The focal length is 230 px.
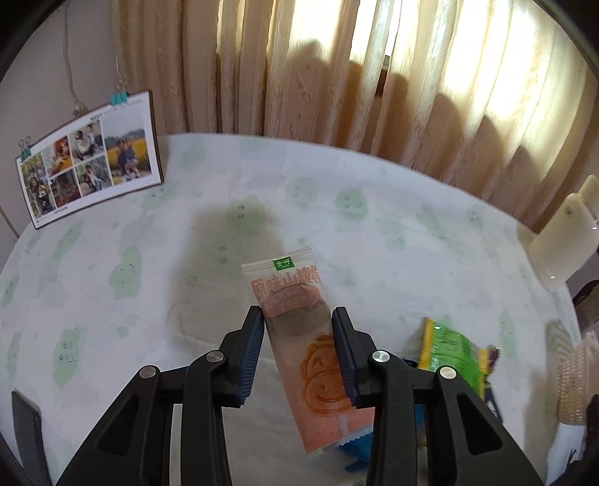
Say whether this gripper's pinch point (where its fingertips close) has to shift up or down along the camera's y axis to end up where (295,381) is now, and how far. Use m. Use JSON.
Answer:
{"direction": "down", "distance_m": 0.028}

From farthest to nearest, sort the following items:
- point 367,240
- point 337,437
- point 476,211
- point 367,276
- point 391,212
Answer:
point 476,211, point 391,212, point 367,240, point 367,276, point 337,437

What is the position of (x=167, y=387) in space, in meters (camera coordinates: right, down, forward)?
(-0.045, 0.046, 0.060)

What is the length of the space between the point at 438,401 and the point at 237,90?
860 mm

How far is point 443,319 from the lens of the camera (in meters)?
0.20

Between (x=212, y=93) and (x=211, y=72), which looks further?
(x=212, y=93)

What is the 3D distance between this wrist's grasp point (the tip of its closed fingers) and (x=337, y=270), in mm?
107

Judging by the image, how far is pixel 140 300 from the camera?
0.18m

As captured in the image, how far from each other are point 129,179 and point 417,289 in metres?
0.41

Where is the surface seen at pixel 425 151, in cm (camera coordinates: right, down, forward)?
(48.0, -38.9, 71.6)

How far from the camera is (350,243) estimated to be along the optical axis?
0.25 m

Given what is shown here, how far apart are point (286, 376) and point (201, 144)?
356mm

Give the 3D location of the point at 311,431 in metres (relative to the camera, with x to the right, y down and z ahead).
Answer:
(0.006, 0.087, 0.088)

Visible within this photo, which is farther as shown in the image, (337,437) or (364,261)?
(364,261)

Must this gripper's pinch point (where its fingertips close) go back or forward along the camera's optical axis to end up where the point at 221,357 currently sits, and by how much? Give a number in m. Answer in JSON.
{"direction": "back", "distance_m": 0.056}

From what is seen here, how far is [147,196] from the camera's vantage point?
0.27 metres

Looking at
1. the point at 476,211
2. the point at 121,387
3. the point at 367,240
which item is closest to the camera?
the point at 121,387

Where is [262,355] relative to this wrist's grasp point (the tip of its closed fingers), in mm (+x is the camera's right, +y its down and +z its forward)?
(-28, 46, 39)

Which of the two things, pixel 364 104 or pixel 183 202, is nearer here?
pixel 183 202

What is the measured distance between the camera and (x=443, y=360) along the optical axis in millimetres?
154

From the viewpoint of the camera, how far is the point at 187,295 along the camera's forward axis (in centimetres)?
19.2

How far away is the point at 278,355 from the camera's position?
10.7 cm

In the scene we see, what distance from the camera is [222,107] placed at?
2.192ft

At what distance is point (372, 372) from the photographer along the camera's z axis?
0.233ft

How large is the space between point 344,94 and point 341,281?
64.1 cm

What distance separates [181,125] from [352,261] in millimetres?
879

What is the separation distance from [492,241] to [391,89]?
1.866 ft
